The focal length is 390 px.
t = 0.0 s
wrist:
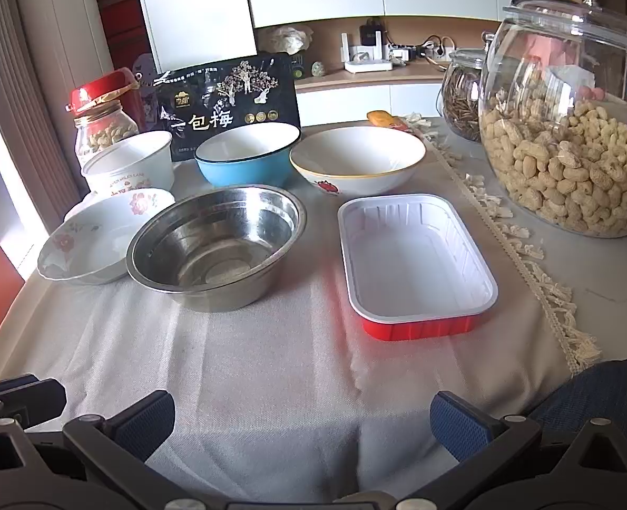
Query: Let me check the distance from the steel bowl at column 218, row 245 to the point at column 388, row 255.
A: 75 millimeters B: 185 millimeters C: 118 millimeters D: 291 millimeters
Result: B
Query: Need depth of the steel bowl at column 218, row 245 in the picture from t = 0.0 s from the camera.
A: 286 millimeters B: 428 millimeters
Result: B
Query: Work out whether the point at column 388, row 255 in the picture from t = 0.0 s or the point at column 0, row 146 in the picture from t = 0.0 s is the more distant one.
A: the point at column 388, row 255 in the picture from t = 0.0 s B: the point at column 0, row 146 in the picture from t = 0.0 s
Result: B
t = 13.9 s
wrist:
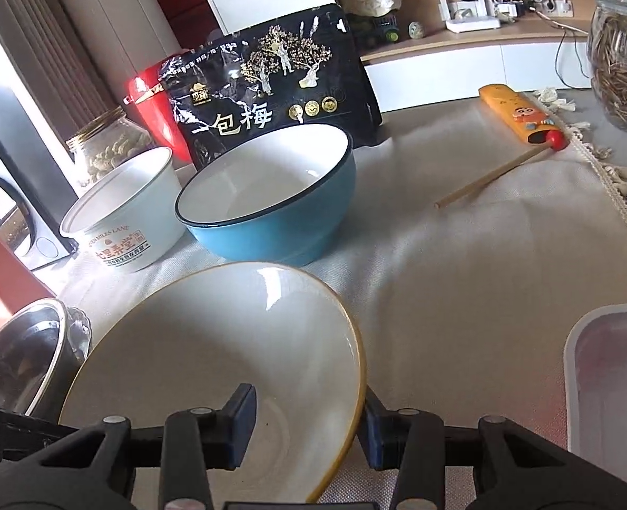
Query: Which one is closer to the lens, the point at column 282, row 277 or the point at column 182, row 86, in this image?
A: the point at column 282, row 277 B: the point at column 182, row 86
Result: A
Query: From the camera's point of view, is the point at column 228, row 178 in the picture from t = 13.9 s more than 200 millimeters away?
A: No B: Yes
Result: B
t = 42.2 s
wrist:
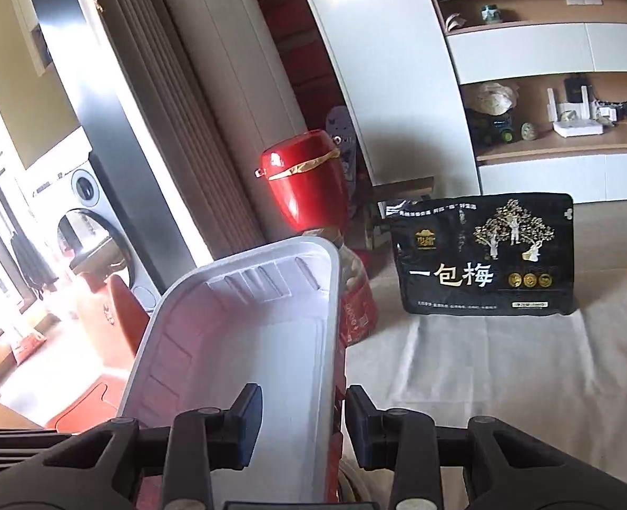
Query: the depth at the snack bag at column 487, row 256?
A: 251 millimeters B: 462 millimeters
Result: B
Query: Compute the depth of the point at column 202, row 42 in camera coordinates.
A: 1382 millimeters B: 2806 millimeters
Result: A
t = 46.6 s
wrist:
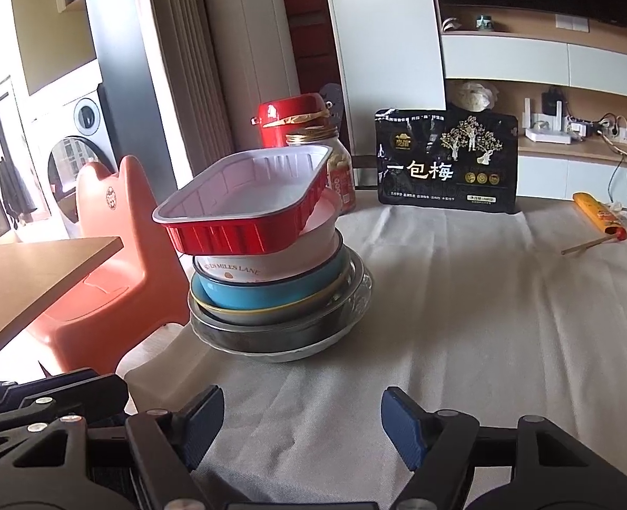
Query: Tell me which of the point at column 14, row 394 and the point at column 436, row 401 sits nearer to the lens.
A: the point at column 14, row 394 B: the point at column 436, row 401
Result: A
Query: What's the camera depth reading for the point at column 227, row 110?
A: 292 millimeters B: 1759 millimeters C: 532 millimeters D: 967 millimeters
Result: B
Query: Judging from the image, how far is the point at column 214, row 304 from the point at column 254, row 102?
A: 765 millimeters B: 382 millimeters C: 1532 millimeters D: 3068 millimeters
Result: C
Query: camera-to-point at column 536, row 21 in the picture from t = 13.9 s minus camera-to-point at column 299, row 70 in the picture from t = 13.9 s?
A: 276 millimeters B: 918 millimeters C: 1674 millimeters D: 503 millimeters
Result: B
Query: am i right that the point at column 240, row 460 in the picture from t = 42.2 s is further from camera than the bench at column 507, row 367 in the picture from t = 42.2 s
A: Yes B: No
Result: B
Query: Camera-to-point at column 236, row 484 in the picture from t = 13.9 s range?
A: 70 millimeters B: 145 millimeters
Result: B
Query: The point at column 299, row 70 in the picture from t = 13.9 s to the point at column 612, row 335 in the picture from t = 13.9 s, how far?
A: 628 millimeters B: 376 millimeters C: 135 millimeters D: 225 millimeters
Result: B
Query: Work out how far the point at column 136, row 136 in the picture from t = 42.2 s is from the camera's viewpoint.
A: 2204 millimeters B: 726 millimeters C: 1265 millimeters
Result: C
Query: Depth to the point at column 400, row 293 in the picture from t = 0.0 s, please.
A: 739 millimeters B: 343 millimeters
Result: B
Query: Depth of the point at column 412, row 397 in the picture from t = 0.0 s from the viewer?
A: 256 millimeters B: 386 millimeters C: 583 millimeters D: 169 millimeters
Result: A
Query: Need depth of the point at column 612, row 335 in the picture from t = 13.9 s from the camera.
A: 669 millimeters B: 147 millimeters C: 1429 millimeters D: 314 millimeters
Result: B
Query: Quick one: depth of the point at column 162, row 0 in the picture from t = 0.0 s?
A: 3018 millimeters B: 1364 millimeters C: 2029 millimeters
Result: B
